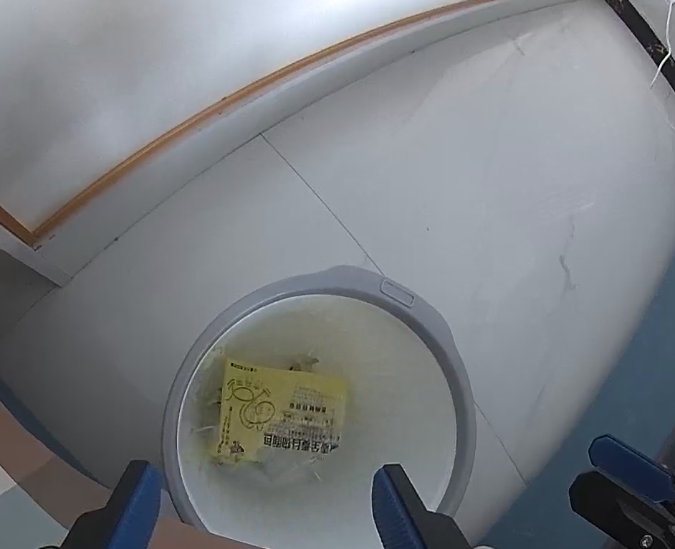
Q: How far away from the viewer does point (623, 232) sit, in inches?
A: ~27.3 in
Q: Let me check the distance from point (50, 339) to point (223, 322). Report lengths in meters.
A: ~0.293 m
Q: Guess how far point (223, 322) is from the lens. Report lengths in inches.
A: ~9.5 in
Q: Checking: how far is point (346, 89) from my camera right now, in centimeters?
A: ~57.6 cm
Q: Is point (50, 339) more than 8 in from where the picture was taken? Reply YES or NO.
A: YES
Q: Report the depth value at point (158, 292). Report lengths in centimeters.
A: ~44.8 cm
